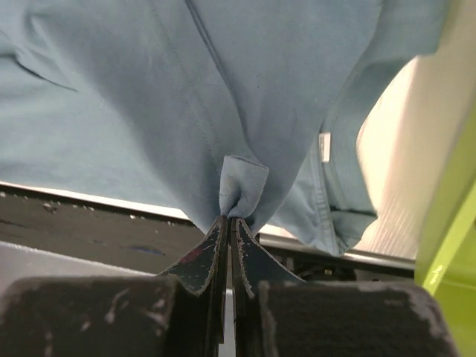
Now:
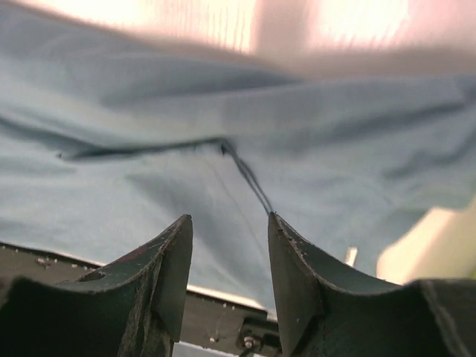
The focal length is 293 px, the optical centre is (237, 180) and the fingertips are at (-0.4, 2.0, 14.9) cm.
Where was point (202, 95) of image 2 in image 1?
out of view
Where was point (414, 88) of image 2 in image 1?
out of view
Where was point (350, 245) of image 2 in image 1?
[323, 130]
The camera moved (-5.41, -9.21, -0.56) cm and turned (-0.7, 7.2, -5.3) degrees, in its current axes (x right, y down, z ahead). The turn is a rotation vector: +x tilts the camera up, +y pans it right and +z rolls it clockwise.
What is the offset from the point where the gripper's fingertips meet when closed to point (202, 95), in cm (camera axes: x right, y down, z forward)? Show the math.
Same point in image 1: out of view, so can't triangulate
Estimated depth ≈ 16.2 cm
Right of the camera = (x − centre x) × depth / focal length = (202 − 237) × 16.2 / 293 = -1.9 cm
Down from the camera = (y − centre y) × depth / focal length = (95 − 180) × 16.2 / 293 = -4.7 cm
From the fingertips = (right, down, depth) − fingertips = (-1.9, -4.7, 16.2) − (-0.4, 2.0, 14.9) = (-1.5, -6.7, 1.3) cm
Between the fingers? no
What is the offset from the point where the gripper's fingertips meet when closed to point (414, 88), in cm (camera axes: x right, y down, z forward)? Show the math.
Same point in image 1: out of view, so can't triangulate
Estimated depth ≈ 14.0 cm
Right of the camera ≈ 8.6 cm
Down from the camera ≈ -4.5 cm
From the fingertips = (right, down, depth) − fingertips = (8.6, -4.5, 14.0) − (-0.4, 2.0, 14.9) = (9.0, -6.5, -0.9) cm
Between the fingers? no
